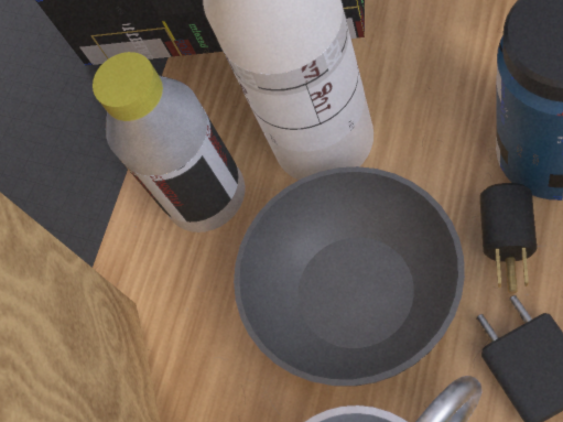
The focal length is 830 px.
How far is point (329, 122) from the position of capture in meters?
0.423

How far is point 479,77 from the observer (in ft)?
1.589

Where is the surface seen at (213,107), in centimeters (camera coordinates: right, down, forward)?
(-4.3, -6.5, 51.8)

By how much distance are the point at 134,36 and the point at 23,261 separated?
22.5 cm

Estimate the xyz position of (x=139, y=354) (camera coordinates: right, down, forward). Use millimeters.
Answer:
(-77, 77, 448)

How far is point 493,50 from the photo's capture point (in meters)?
0.490

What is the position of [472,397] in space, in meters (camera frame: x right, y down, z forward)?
(0.080, 0.078, 0.353)

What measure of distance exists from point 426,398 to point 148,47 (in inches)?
10.99

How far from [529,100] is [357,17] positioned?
159 mm

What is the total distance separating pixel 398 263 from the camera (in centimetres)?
44.4

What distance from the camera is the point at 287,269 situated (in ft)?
1.484

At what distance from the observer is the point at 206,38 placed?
520mm

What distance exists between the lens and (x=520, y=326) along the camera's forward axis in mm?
406

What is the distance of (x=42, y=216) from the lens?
0.514m

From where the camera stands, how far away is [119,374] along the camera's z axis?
1.332 feet

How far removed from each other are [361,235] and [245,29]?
149mm
